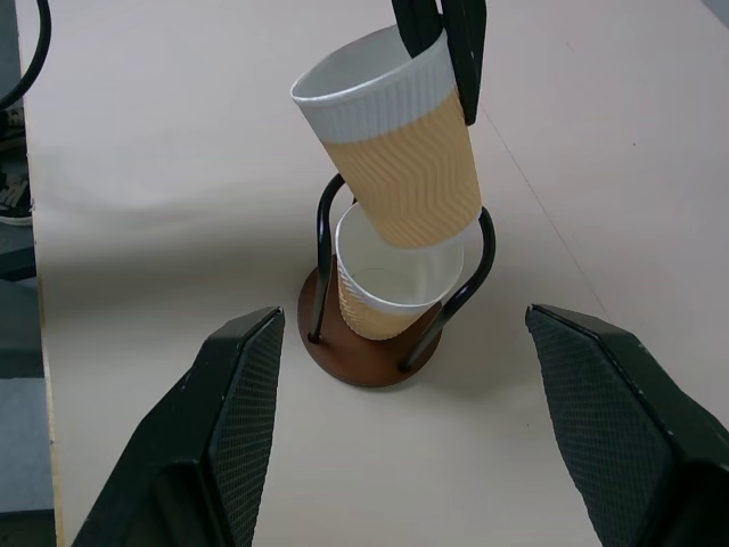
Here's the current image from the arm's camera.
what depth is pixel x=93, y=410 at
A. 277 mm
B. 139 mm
A
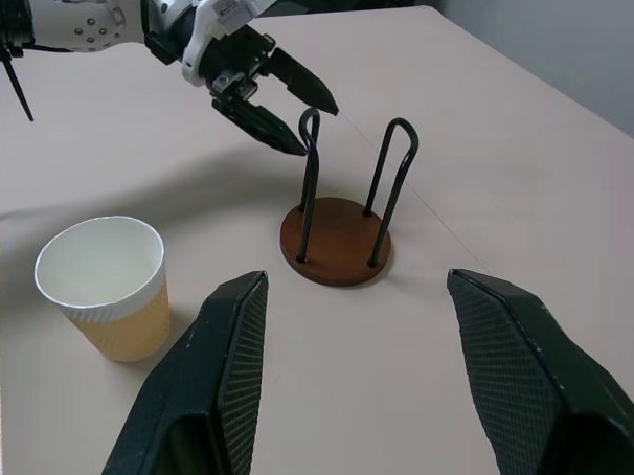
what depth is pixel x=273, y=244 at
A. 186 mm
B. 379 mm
B
